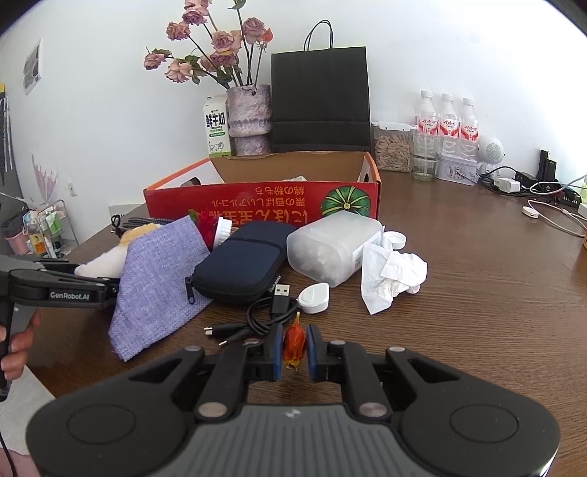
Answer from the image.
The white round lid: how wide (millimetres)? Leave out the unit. 26
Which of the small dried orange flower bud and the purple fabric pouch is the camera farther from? purple fabric pouch
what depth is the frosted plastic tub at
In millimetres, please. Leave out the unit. 235
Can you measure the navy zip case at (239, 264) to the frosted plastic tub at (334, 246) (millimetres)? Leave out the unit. 85
